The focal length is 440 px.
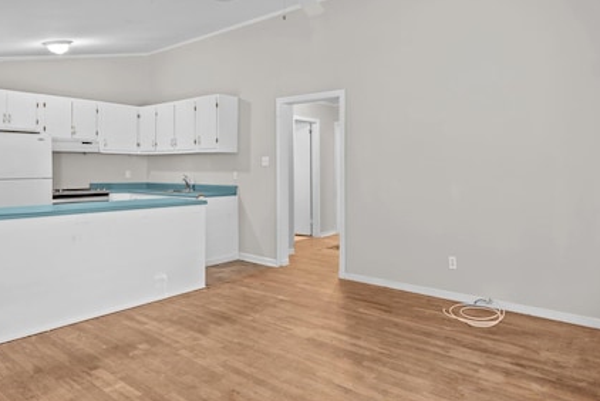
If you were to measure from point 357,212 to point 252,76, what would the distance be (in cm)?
232

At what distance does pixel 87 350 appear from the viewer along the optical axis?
3155 millimetres

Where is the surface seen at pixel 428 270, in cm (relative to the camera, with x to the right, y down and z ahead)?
(122, 66, 421)

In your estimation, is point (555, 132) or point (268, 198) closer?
point (555, 132)

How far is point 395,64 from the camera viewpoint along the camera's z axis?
14.0ft

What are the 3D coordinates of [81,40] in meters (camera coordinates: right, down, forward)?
(-2.79, -2.06, 5.68)

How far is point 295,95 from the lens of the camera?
518cm

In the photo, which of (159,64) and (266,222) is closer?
(266,222)

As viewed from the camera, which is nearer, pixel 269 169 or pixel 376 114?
pixel 376 114

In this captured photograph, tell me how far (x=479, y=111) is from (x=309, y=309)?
2.28 m

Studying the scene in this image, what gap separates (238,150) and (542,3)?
12.7 ft

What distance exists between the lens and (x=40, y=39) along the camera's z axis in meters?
5.27

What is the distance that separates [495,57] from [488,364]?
2.45 metres

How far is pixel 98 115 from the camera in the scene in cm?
646

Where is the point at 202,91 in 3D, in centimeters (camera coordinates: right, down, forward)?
(-139, -157, 633)

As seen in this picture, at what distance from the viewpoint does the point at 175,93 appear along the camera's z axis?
22.1ft

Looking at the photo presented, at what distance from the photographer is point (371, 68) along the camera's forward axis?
4460 mm

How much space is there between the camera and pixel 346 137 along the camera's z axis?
15.5ft

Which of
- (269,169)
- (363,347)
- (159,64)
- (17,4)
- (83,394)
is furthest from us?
(159,64)

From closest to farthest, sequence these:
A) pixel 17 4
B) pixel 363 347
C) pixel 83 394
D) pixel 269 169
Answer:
pixel 83 394 → pixel 363 347 → pixel 17 4 → pixel 269 169

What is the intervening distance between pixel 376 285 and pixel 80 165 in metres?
4.72

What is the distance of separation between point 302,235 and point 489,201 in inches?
169

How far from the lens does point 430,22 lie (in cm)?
400
